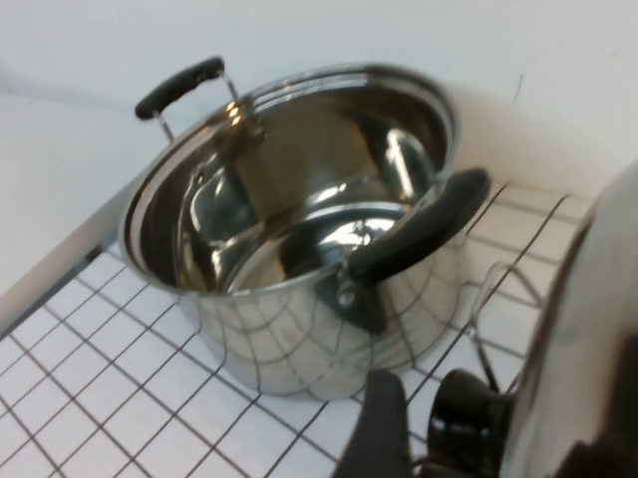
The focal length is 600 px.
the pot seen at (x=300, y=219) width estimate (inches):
9.4
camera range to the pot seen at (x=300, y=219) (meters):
0.544
